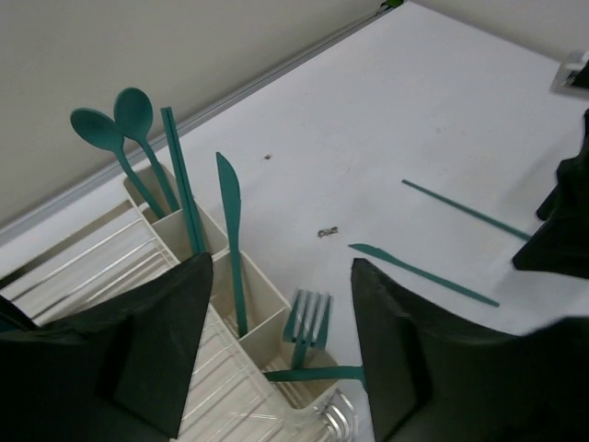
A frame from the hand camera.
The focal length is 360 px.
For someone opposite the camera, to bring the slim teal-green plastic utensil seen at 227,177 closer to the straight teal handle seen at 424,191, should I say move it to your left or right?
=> left
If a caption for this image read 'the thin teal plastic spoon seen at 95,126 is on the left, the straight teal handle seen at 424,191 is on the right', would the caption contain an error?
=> no
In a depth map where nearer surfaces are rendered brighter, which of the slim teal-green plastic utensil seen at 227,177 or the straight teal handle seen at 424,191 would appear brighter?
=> the slim teal-green plastic utensil
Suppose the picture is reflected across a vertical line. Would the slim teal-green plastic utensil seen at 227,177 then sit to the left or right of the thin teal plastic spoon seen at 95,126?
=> left
